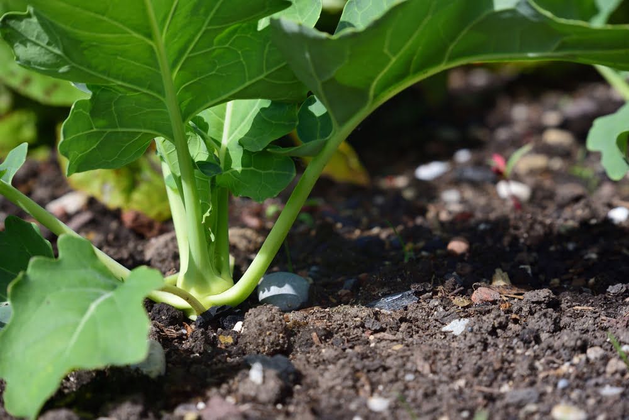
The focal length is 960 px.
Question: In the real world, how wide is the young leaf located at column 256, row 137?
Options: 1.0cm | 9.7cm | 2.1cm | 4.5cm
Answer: 4.5cm

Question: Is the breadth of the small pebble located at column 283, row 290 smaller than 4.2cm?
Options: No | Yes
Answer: Yes

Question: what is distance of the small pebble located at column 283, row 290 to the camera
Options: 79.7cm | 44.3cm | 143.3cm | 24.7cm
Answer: 44.3cm

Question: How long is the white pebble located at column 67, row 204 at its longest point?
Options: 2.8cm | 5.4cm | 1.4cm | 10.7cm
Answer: 2.8cm

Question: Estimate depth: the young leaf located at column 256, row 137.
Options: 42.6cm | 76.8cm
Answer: 42.6cm

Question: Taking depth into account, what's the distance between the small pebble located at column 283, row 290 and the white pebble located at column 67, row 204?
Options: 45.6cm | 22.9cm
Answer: 22.9cm

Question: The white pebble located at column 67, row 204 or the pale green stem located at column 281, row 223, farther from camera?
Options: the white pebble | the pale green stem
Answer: the white pebble

